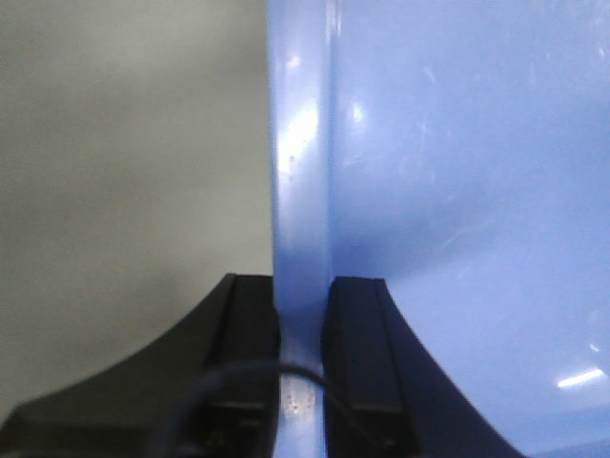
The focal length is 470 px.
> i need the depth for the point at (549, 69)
Approximately 5.1 in.
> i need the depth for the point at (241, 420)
Approximately 2.8 in.
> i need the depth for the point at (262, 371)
Approximately 3.2 in.
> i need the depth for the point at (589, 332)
Approximately 6.3 in.
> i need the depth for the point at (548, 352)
Approximately 6.3 in.
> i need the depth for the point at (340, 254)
Approximately 5.6 in.
